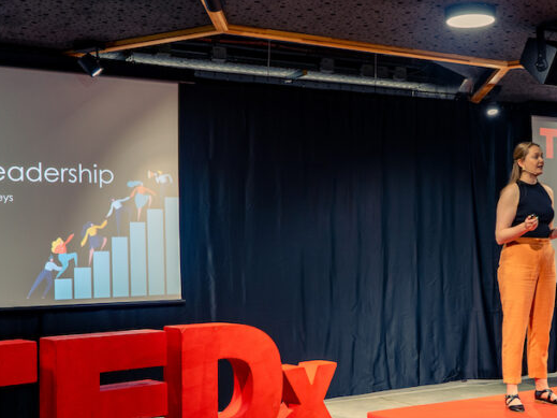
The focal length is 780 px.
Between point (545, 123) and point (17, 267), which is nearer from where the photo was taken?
point (17, 267)

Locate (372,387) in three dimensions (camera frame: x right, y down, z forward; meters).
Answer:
(0.74, 1.41, 6.03)

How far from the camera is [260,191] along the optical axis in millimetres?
5838

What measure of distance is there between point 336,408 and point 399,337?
0.95 metres

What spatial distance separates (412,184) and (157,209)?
84.2 inches

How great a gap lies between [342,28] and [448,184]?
216cm

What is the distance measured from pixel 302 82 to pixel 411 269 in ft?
6.01

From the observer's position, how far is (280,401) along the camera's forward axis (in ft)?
14.9

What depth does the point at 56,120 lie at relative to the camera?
5288 mm

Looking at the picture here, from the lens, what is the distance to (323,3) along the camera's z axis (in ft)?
14.3

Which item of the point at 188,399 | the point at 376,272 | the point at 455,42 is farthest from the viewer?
the point at 376,272

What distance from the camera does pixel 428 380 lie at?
6.24m

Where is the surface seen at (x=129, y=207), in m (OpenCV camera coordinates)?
(-0.99, 0.00, 5.41)

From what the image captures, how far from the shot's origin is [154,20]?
472 cm

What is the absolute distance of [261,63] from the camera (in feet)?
20.9

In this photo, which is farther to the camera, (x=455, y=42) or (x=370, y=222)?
(x=370, y=222)

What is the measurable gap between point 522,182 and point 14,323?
329cm

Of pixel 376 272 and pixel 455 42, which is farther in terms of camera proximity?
pixel 376 272

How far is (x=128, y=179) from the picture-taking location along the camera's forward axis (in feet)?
17.8

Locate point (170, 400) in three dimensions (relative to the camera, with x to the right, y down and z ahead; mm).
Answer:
(-576, 1030, 4233)

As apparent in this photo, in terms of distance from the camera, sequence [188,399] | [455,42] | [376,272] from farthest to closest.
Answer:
[376,272] → [455,42] → [188,399]

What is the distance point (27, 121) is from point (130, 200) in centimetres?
80

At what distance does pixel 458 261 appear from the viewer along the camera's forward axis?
21.3 ft
